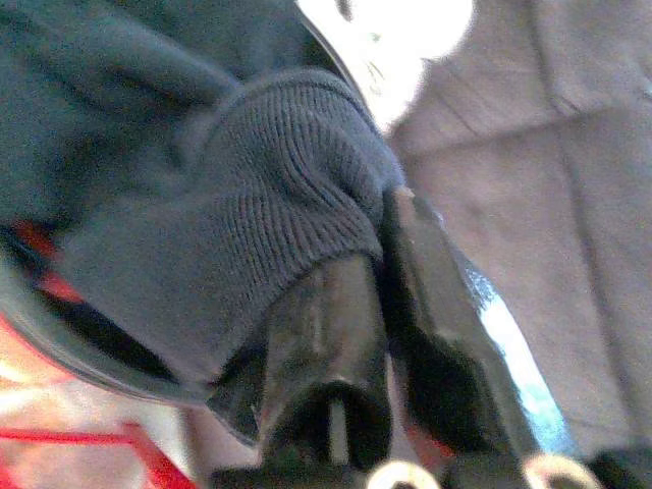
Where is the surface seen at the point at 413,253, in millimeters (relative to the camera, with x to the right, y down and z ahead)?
(14, 2, 66)

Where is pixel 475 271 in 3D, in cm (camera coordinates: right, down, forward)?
(2.5, 0.6, 6.9)

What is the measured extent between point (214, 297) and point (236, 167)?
2.5cm

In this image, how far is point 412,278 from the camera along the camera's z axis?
0.063 metres

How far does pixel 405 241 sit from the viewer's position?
69 mm

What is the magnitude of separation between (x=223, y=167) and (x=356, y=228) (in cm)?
3.3

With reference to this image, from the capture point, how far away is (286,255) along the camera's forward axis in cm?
6.3

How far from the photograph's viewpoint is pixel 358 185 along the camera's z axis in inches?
2.92

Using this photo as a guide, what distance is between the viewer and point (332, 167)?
0.074 metres

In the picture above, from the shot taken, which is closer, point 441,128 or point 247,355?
point 247,355

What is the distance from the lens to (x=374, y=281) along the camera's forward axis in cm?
6.3

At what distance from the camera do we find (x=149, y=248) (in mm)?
98

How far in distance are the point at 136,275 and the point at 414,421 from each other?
7.4cm

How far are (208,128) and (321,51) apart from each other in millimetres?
224

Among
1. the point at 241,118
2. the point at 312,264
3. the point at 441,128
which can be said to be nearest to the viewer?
the point at 312,264

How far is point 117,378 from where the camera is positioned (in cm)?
16.9

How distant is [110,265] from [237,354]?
0.204ft

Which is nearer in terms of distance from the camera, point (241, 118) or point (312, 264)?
point (312, 264)

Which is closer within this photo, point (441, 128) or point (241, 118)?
point (241, 118)

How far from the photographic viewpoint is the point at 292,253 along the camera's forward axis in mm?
63

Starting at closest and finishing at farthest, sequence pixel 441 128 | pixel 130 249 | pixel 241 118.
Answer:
pixel 241 118 → pixel 130 249 → pixel 441 128

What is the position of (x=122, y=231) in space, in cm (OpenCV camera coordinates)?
(-5.6, -0.2, 11.3)
